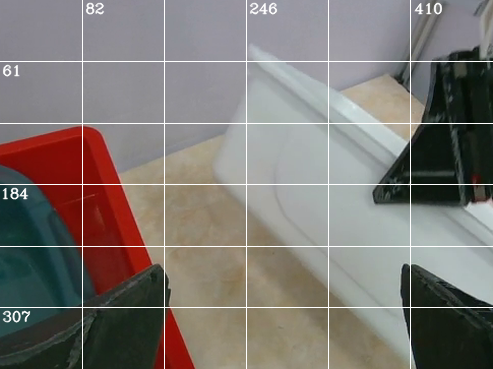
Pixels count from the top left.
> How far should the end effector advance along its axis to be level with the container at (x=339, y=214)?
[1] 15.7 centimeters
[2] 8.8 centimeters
[1] 15.7 centimeters
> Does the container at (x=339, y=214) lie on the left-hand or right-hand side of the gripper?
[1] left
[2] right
[2] right
